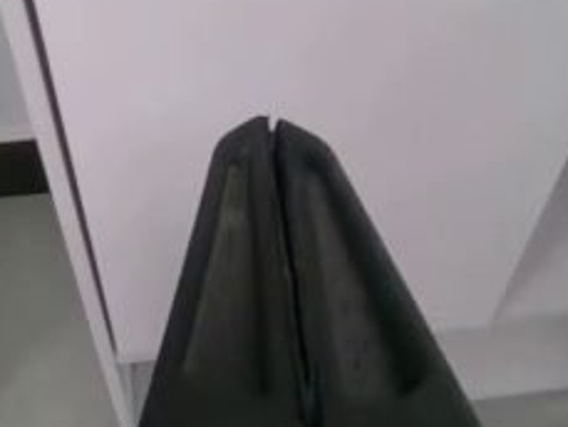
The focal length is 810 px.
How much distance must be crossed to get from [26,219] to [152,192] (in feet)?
1.22

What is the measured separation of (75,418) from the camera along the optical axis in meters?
0.61

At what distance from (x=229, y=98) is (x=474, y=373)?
0.39 metres

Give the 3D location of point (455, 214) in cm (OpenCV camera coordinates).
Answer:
(8.8, 0.0, 43.7)

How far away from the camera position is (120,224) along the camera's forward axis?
1.314 ft

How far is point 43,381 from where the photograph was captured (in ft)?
2.07

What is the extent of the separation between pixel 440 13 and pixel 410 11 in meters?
0.01

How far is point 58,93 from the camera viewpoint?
1.075 feet

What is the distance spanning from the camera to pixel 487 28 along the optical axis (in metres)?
0.34

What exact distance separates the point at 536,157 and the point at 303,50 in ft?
0.47

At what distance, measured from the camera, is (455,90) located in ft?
1.19

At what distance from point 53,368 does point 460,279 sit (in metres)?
0.33

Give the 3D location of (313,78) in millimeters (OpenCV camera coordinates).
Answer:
(12, -57, 344)

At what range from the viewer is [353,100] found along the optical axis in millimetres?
357

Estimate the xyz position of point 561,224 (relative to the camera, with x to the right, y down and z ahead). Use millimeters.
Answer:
(190, 7, 583)

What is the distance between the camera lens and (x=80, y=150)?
356 millimetres

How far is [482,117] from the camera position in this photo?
1.246ft

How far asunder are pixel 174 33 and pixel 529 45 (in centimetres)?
14.9
